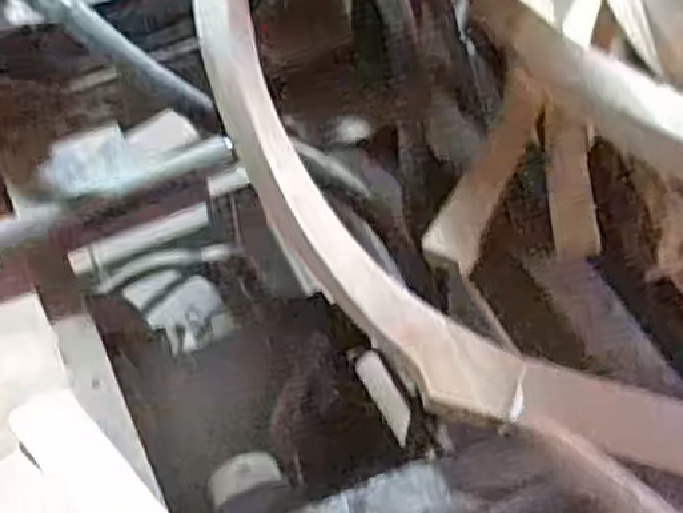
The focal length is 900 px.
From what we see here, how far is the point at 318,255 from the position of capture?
60.3cm

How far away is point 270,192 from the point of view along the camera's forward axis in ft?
2.02

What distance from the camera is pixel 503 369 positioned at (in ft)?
1.93

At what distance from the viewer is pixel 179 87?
2.119ft

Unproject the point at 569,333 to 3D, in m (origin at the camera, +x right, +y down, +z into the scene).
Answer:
(0.161, 0.057, 0.658)

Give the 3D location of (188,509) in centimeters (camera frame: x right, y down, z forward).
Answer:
(-12.2, 20.0, 68.7)

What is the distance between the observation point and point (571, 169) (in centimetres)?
66.5

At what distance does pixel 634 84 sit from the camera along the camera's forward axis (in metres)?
0.63

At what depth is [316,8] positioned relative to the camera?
767 mm

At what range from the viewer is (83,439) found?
0.56m

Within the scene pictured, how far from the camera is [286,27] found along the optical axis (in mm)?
765

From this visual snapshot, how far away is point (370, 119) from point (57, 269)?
29.1 cm

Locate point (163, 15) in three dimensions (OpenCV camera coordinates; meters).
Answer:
(-0.176, -0.232, 0.883)
